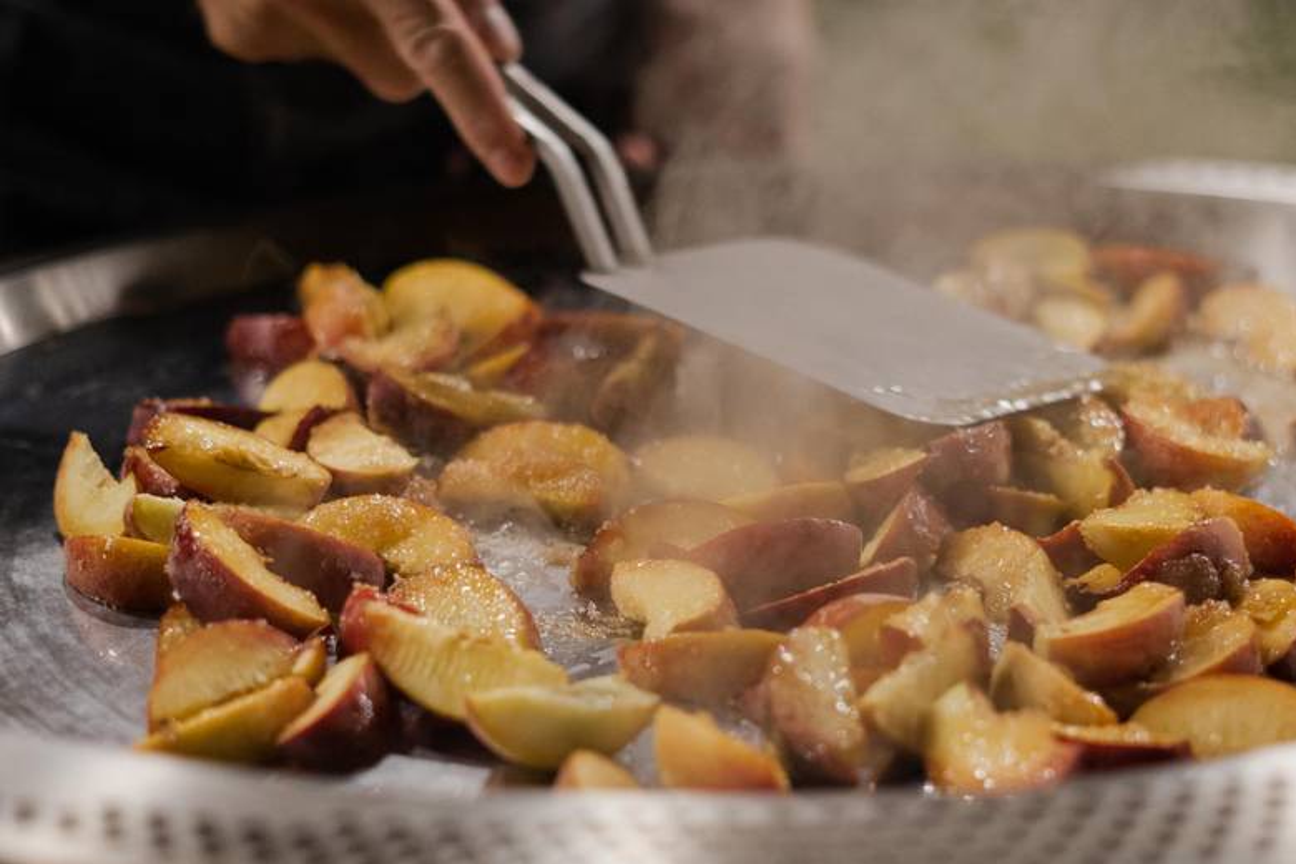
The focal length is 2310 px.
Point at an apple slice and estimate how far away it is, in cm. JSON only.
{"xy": [1235, 715], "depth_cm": 63.1}
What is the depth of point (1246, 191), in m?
1.07
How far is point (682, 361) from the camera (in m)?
0.89
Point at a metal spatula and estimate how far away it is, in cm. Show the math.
Location: (798, 294)
Edge pixels: (514, 110), (1057, 399)
Size in the image = √((1057 - 514)² + (399 - 110)²) = 615 px
True size ≈ 22.6 cm
Distance from the camera = focal length × true size / size in the image = 2310 × 22.6 / 615 = 84.9 cm
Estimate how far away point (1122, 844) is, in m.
0.54
